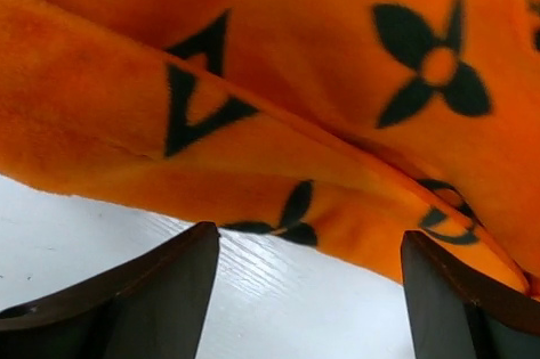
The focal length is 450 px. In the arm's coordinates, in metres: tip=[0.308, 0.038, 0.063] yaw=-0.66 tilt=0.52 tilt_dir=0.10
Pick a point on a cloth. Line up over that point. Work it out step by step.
Cloth: pixel (337, 81)
Spot straight below the gripper: (275, 184)
Offset right in the image ~ 0.021 m
Offset up in the image ~ 0.043 m
Image right, in the arm's axes = (cos(yaw), sin(yaw)) = (cos(-0.66), sin(-0.66)) = (0.790, -0.613)
Image up, in the arm's axes = (-sin(yaw), cos(yaw)) = (0.613, 0.790)
Move = offset right * image right + offset up * image up = 0.021 * (0.790, -0.613) + 0.043 * (0.613, 0.790) = (0.043, 0.021) m
Goal = tip + move = (0.308, 0.038) + (0.043, 0.021) = (0.351, 0.059) m
Length of the move = sqrt(0.043**2 + 0.021**2) = 0.048 m
Lined up already (within 0.02 m)? 0.048 >= 0.02, so no
